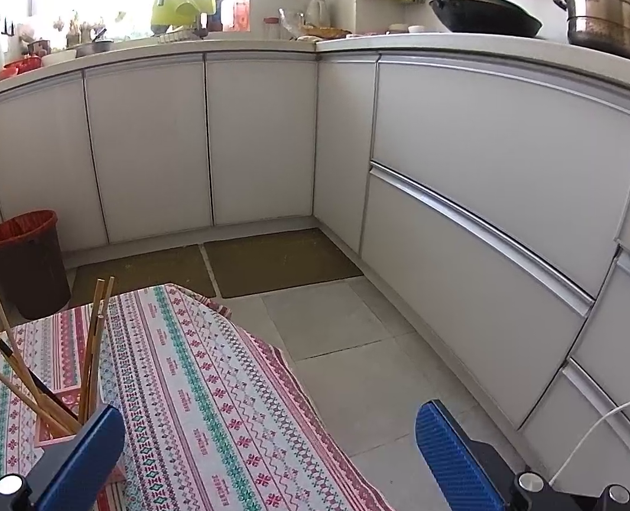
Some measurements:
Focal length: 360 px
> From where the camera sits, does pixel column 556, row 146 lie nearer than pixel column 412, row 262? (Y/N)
Y.
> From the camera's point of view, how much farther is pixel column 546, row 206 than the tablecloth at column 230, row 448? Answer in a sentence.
My estimate is 16 cm.
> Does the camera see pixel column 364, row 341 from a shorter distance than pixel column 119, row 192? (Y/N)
Y.
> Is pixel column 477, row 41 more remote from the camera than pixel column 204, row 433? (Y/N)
Y.
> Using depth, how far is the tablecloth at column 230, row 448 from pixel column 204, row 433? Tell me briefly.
Close to 4 cm.
